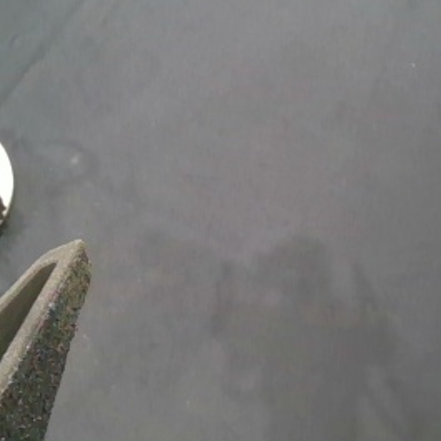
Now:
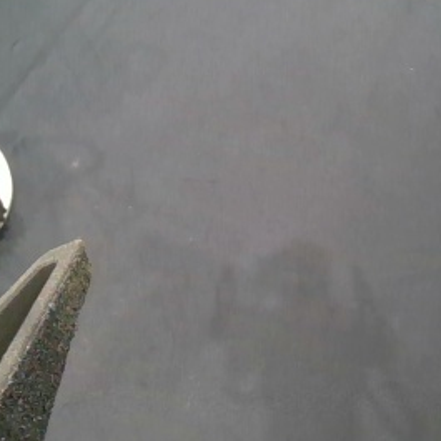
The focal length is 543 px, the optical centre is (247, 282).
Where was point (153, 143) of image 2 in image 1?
[154, 140]
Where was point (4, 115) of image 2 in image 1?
[3, 111]
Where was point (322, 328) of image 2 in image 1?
[322, 326]
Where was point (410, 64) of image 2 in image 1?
[412, 60]
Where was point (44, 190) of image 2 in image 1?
[43, 186]
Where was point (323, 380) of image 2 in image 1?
[324, 378]
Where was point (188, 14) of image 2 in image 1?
[189, 9]
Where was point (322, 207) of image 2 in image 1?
[323, 204]
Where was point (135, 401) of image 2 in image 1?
[135, 399]
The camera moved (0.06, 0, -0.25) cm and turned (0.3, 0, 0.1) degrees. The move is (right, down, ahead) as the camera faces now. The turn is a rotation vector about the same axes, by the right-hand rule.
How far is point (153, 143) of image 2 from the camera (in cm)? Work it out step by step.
Match in image 1: (154, 140)
Lens distortion: small
Corrected for the turn = (154, 140) rotated by (-0.3, 0, -0.1) degrees = (154, 143)
Disparity in x = 154 - 153 = 1 px, too small to triangulate
Depth ≈ 48.4 cm
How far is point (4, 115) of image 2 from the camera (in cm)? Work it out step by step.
Match in image 1: (3, 111)
Lens distortion: small
Corrected for the turn = (3, 111) rotated by (-0.3, 0, -0.1) degrees = (3, 115)
Disparity in x = 3 - 4 = -1 px, too small to triangulate
Depth ≈ 47.9 cm
